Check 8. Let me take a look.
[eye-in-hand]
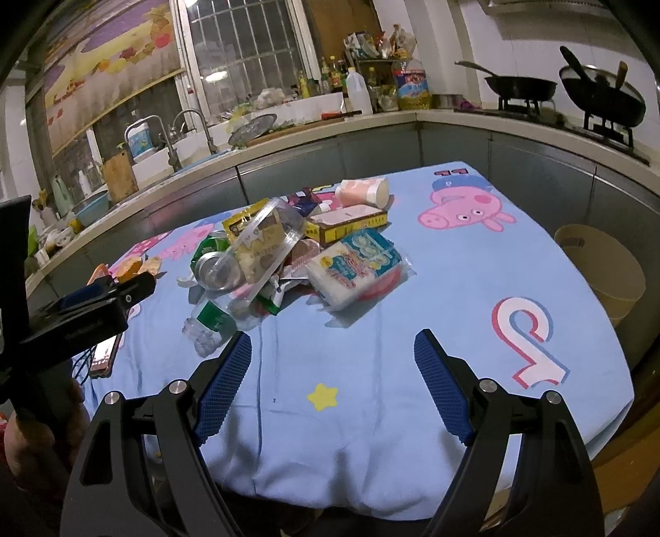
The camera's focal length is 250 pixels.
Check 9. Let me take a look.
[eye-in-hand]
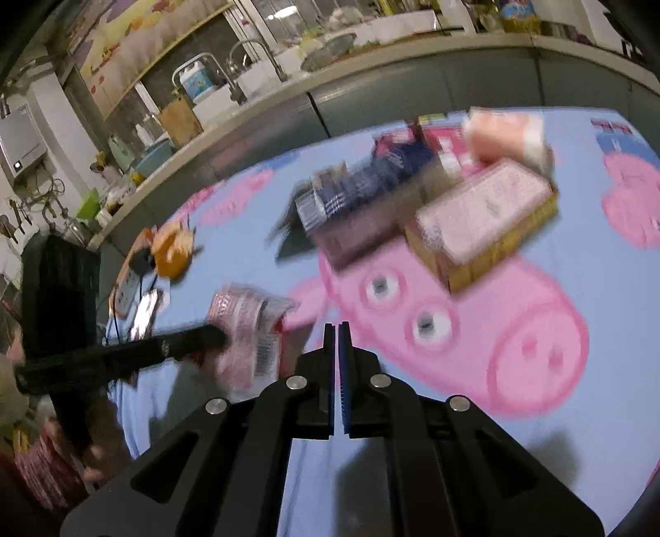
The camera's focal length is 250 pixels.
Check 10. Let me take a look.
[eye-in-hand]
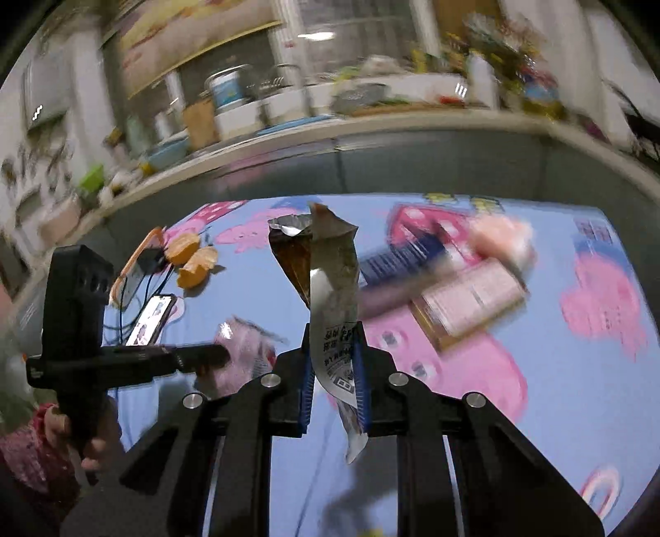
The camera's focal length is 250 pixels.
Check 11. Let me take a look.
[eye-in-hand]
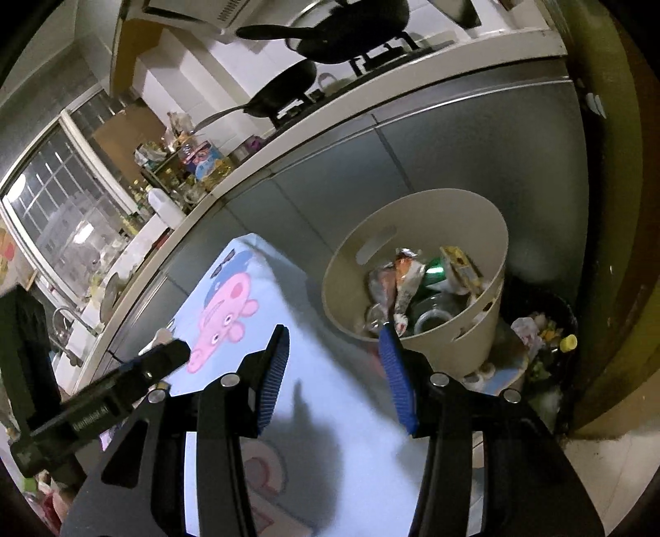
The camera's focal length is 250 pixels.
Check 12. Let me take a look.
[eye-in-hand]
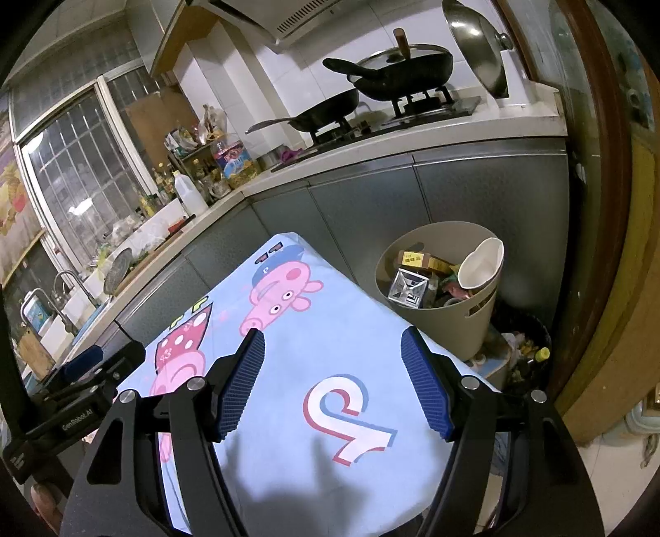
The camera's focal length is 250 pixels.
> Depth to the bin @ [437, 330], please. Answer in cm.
33.5
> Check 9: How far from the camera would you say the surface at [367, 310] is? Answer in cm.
17.0
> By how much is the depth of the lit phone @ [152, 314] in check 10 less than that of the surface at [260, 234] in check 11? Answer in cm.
66.8
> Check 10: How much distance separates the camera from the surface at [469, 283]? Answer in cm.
23.8
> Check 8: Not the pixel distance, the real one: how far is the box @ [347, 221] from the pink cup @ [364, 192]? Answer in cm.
10.1
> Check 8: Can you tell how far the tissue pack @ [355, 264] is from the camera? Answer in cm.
27.3
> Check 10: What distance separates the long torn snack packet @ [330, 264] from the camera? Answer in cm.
9.7
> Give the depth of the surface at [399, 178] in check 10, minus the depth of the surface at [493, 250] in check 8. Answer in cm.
45.1
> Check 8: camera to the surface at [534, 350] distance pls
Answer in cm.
17.7
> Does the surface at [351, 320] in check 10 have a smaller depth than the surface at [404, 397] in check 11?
no
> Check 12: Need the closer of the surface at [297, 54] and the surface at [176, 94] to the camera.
surface at [297, 54]
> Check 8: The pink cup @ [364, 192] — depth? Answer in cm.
41.3
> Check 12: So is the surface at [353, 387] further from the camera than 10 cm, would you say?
yes
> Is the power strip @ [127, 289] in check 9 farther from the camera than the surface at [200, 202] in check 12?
no
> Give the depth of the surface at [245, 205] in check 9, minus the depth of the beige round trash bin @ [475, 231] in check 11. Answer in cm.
12.0
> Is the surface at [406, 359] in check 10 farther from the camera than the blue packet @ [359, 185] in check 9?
yes
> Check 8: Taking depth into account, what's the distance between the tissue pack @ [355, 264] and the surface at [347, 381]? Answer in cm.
12.2
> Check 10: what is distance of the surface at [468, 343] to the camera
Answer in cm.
21.5
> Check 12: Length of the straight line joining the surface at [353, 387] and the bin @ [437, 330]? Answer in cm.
15.6
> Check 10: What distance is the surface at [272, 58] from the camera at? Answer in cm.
95.0
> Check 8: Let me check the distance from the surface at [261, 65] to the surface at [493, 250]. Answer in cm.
164.3
